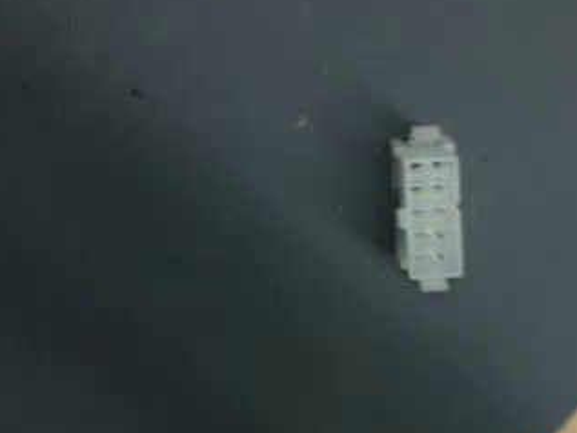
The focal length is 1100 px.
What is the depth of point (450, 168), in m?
0.203
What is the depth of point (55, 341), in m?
0.227
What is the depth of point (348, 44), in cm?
21.6
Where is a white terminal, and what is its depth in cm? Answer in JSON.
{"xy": [428, 210], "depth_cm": 20.4}
